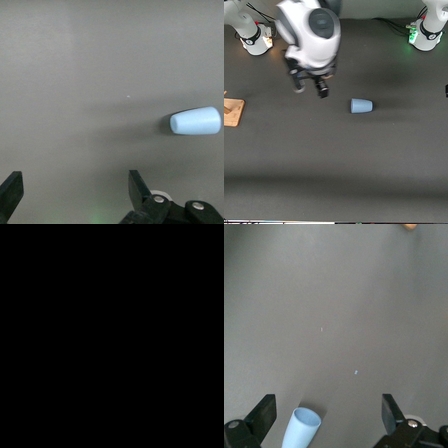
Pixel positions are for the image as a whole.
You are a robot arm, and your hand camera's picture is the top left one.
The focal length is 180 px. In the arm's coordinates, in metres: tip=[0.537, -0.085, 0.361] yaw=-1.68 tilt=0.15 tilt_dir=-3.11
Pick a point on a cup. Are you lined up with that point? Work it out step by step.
Cup: at (196, 120)
Spot straight below the gripper: (81, 106)
Gap right in the picture ≈ 0.308 m
Gap up in the picture ≈ -0.038 m
Picture right, in the arm's axes = (cos(yaw), sin(yaw)) = (cos(-1.68), sin(-1.68)) = (-0.109, -0.994)
Picture up, in the arm's axes = (-sin(yaw), cos(yaw)) = (0.994, -0.109)
Move = gap right × picture right + gap up × picture up = 0.308 × (-0.109, -0.994) + (-0.038) × (0.994, -0.109) = (-0.071, -0.302) m
Target = tip + move = (0.537, -0.085) + (-0.071, -0.302) = (0.466, -0.387) m
Distance to move = √((-0.071)² + (-0.302)²) = 0.310 m
Lined up (within 0.02 m)? 0.310 ≥ 0.02, so no
